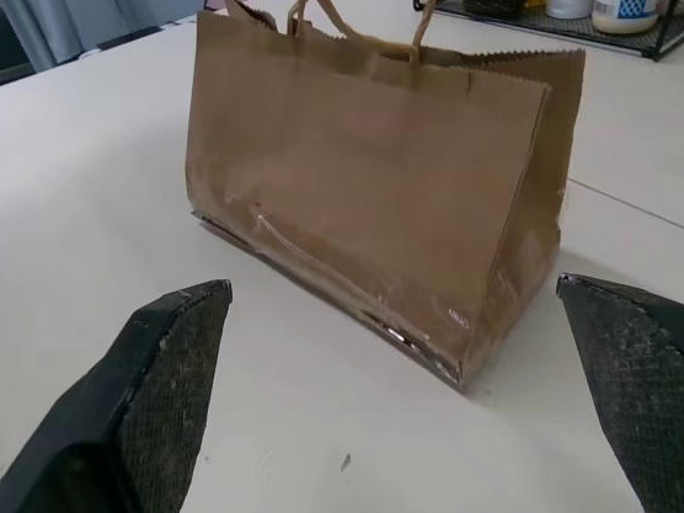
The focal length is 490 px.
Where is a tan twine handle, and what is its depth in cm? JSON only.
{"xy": [384, 47], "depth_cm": 21.1}
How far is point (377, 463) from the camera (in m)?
0.187
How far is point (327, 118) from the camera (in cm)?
23.3
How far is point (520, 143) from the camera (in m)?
0.176
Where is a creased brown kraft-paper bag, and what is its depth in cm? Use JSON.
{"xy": [390, 172], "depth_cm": 21.3}
